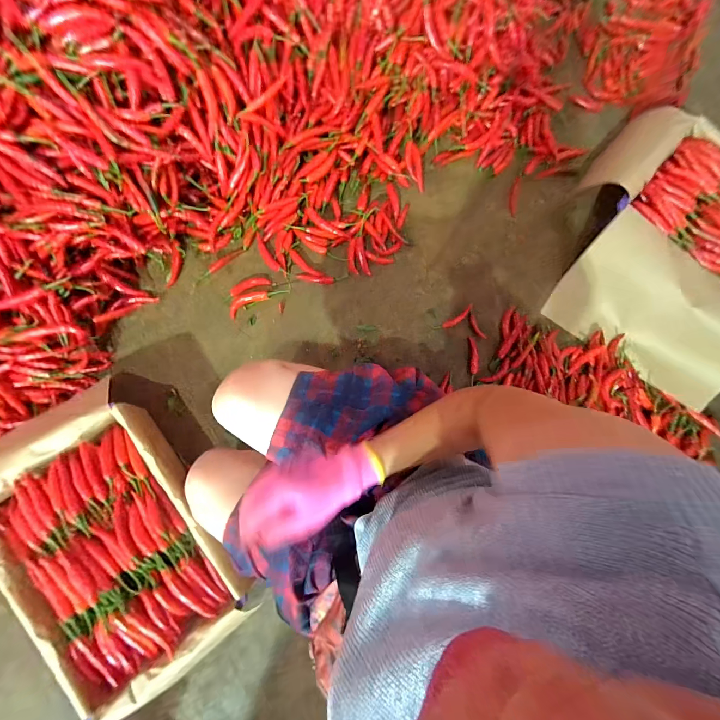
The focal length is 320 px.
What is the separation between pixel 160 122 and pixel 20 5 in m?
0.23

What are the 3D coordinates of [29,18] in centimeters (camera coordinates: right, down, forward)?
(-57.9, -59.8, 55.4)

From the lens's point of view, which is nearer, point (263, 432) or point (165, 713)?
point (263, 432)

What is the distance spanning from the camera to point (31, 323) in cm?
67.0

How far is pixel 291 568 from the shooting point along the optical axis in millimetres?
480

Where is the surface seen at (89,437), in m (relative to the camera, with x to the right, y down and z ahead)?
(-0.550, 0.157, 0.643)

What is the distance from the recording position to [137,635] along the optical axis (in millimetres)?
598

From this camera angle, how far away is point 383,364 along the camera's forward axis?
815mm

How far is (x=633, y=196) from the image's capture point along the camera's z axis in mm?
758

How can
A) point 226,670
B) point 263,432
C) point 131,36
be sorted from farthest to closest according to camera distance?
point 226,670 > point 131,36 > point 263,432

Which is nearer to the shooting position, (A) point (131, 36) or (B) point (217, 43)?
(A) point (131, 36)

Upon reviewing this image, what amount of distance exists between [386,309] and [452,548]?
2.127ft

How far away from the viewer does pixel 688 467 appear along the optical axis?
153 millimetres

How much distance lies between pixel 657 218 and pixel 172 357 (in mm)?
1233

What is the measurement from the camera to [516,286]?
2.872 ft

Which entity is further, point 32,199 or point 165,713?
point 165,713

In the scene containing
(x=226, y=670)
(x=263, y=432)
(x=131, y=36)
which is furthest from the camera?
(x=226, y=670)

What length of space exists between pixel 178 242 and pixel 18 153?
29.3 centimetres

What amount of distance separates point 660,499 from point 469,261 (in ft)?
2.69

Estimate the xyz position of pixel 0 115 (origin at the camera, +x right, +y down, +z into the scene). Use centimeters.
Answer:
(-65.1, -44.4, 57.4)

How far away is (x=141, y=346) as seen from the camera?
0.79 metres

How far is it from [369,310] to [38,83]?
0.76 m

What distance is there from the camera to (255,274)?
0.82m
